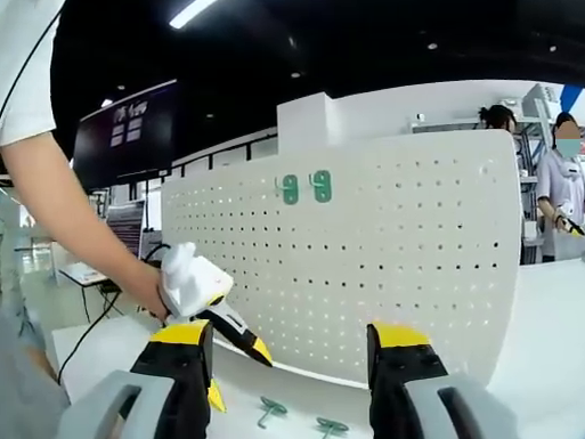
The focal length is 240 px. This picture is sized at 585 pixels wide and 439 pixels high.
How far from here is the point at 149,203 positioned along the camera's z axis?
17.773 ft

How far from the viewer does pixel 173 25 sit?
126.3 cm

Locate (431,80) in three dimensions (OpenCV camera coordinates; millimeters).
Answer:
(1725, -1682, 2235)

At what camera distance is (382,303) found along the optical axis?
29.4 cm

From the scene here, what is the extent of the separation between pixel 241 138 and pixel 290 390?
4156 millimetres

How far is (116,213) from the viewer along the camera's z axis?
822mm

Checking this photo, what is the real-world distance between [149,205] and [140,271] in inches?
240.59

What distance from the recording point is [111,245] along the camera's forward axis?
23.5 centimetres

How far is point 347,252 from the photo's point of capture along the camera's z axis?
31.8 centimetres

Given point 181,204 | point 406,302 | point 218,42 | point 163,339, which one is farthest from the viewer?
point 218,42

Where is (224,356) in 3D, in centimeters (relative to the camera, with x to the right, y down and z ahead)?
(-13.4, 27.5, 41.4)

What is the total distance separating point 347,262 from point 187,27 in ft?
8.475

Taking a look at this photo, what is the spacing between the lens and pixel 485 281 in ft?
0.732

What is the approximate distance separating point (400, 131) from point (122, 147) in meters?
2.699

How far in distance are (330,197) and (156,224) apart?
224.87 inches

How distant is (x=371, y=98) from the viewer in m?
2.628

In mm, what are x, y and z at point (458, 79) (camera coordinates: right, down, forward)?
(2043, -1672, 2035)

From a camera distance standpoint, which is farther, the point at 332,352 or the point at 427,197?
the point at 332,352

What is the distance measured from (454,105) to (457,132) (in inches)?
108.26

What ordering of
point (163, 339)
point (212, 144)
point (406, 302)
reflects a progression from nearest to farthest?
point (163, 339)
point (406, 302)
point (212, 144)

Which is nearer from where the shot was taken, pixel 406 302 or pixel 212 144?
pixel 406 302

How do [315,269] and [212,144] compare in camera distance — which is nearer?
[315,269]

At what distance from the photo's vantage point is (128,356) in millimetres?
350
